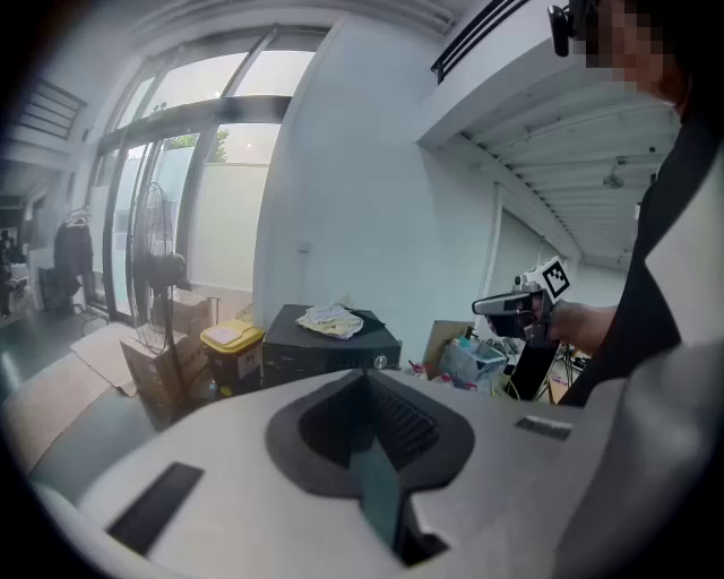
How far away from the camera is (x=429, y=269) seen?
1.542 m

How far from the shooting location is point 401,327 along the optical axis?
1575 mm

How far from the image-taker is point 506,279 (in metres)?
2.110

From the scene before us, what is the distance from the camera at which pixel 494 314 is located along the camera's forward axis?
0.263 meters

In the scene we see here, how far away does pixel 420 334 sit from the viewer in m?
1.655

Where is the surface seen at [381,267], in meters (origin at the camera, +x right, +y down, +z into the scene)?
(0.151, -0.173, 1.415)

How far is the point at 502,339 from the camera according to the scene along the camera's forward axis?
7.911 ft

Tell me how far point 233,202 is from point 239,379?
1.555m

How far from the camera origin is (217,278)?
140.7 centimetres

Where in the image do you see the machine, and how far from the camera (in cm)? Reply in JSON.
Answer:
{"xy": [327, 351], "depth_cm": 64.6}

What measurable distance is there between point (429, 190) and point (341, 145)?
2.837 ft

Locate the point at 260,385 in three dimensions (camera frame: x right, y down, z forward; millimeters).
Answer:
(-903, 853, 1240)

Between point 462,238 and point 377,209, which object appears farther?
point 462,238

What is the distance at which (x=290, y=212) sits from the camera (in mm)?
1173

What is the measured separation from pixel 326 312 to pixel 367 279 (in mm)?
612

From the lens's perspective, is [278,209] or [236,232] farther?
[236,232]

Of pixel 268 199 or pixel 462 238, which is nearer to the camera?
pixel 268 199

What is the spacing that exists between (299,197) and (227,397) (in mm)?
1659
